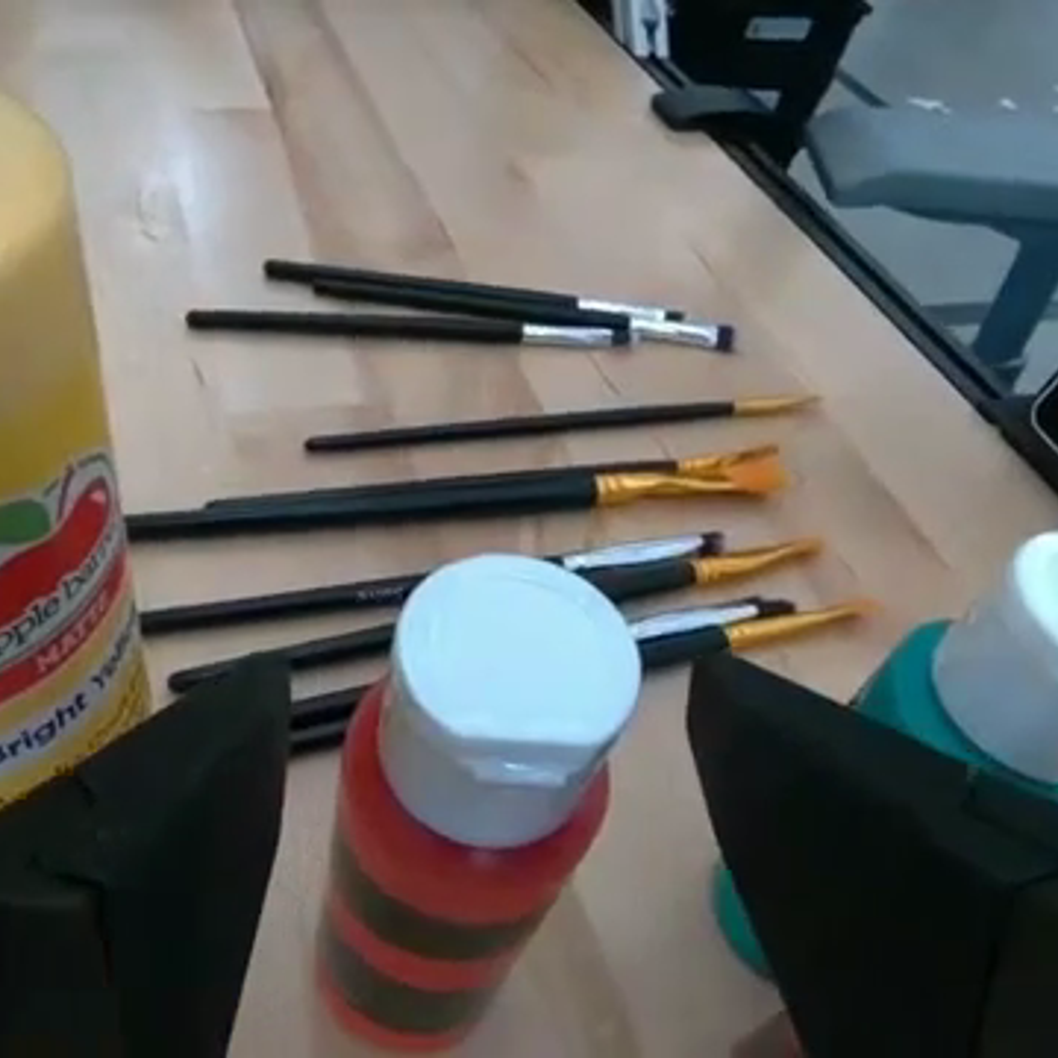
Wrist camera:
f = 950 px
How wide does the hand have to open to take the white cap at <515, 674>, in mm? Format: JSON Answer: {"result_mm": 25}
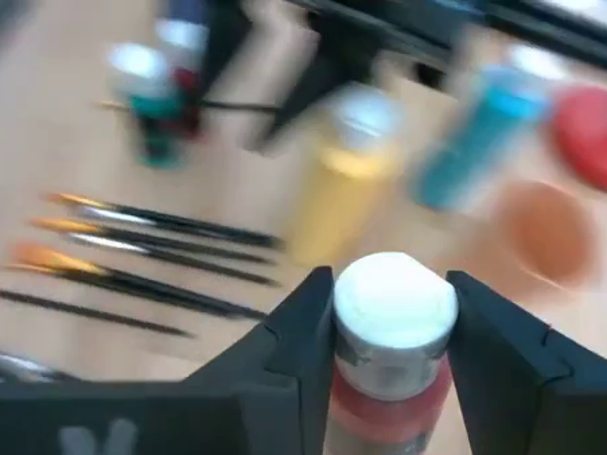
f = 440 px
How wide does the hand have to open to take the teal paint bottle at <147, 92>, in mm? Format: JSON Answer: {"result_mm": 32}
